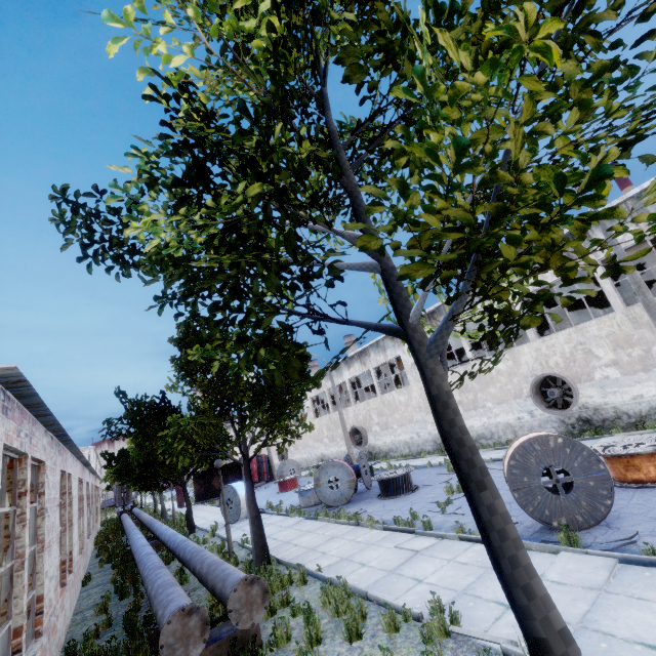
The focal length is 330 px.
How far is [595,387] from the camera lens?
1631cm

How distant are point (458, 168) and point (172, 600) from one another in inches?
308

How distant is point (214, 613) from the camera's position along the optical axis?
7297 millimetres

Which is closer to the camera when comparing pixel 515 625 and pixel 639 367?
pixel 515 625

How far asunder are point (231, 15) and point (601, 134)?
3.21 m

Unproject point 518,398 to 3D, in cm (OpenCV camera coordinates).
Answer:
(1124, 415, 1939)

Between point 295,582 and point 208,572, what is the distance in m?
2.36

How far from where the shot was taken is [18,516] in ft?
17.5

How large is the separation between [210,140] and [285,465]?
2979 cm

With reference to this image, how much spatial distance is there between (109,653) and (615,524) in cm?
1118

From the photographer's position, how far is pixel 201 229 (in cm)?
350

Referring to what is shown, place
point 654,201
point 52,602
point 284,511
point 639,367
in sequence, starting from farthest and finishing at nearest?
point 284,511, point 639,367, point 52,602, point 654,201

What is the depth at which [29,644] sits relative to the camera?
5902 millimetres

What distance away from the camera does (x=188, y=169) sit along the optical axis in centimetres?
291

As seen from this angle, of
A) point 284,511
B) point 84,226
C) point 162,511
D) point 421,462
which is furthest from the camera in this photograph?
point 162,511

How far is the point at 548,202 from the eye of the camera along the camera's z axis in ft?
7.22

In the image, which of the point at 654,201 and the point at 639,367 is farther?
the point at 639,367

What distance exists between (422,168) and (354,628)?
7073mm

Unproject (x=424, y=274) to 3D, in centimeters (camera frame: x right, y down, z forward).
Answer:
(79, -44, 267)

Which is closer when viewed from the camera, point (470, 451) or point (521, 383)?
point (470, 451)

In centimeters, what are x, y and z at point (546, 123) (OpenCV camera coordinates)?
(126, -118, 189)

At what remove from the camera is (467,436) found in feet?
10.3

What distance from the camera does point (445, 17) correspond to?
136 inches
